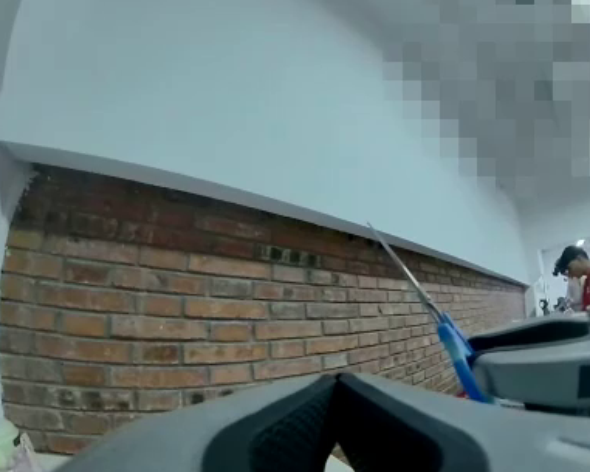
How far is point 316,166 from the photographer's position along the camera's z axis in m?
0.72

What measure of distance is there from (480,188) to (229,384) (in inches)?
103.49

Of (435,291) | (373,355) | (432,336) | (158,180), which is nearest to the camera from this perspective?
(158,180)

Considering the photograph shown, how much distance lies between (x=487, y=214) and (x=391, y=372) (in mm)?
1974

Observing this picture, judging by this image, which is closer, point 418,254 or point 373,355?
point 373,355

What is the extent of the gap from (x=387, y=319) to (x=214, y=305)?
723 millimetres

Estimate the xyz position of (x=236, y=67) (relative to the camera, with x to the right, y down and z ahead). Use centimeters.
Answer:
(-19.3, -51.5, 65.2)

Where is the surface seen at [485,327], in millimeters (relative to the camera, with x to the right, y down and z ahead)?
(1729, 818, 1597)

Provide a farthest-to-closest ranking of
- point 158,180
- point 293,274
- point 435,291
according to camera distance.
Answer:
point 435,291
point 293,274
point 158,180

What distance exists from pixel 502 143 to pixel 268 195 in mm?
3567

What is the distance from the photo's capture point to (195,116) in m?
0.55

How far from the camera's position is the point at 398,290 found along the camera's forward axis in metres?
1.01

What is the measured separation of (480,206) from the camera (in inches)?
68.97

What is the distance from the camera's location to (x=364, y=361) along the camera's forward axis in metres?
0.80

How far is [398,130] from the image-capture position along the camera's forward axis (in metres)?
1.11

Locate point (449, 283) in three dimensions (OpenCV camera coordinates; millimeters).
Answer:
(1031, 308, 1324)

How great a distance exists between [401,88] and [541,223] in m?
4.56

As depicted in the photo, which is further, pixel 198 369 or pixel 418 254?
pixel 418 254

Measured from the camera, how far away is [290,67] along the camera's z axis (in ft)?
2.56

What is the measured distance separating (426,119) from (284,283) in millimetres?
1544

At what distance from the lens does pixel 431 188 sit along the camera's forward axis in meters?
1.17

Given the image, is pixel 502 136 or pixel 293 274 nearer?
pixel 293 274

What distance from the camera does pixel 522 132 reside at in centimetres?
209.5
